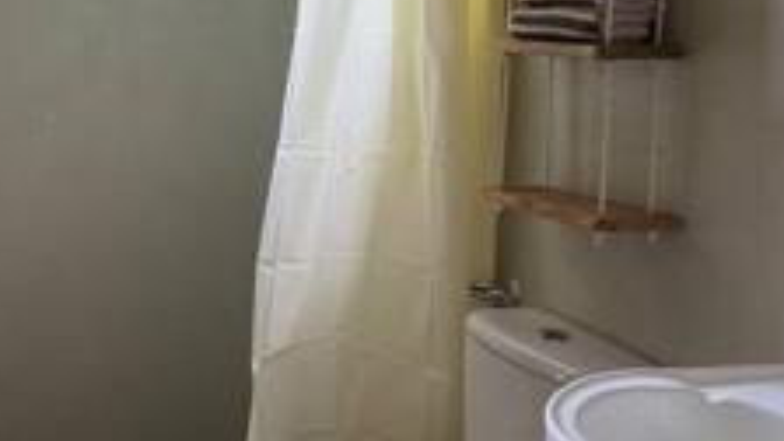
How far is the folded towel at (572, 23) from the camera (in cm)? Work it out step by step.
Edge pixels: (508, 21), (656, 19)
Real span ~ 23.0 cm
Span in pixels = sqrt((656 - 508)**2 + (21 - 19)**2) = 148 px
Focal length ~ 1160 px
Distance = focal length * real span / span in pixels = 1160 * 23.0 / 148 = 180.3 cm
